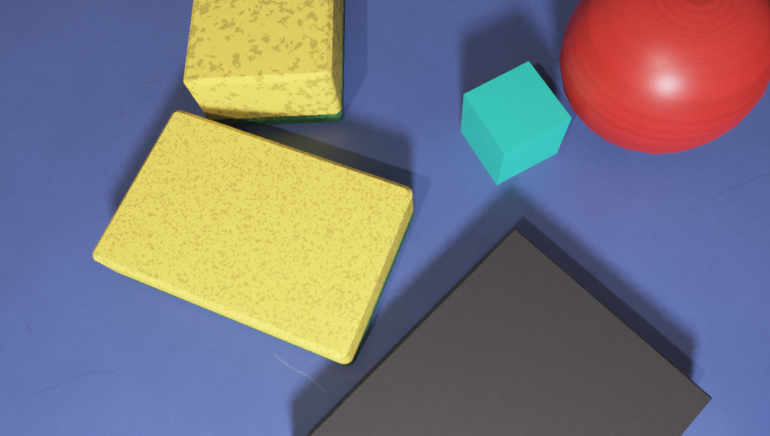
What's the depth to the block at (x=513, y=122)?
about 0.237 meters
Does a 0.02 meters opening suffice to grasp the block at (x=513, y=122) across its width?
no
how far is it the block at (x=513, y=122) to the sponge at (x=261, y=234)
about 0.108 meters
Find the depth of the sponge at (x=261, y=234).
about 0.234 meters
